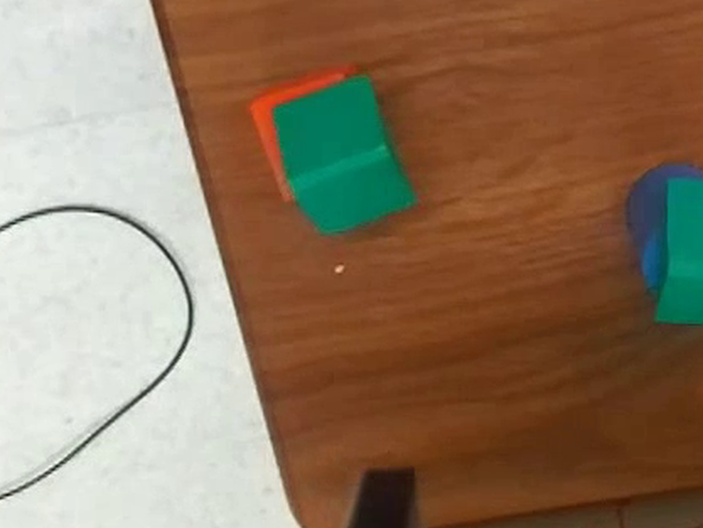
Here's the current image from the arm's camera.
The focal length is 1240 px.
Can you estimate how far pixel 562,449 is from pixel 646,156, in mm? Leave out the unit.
108
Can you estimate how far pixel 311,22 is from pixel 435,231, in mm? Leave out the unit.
76
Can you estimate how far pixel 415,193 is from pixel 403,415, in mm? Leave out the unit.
80
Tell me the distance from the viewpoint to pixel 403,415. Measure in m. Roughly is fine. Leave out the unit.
0.43
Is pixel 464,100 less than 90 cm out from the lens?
yes
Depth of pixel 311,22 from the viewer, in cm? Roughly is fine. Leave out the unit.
39
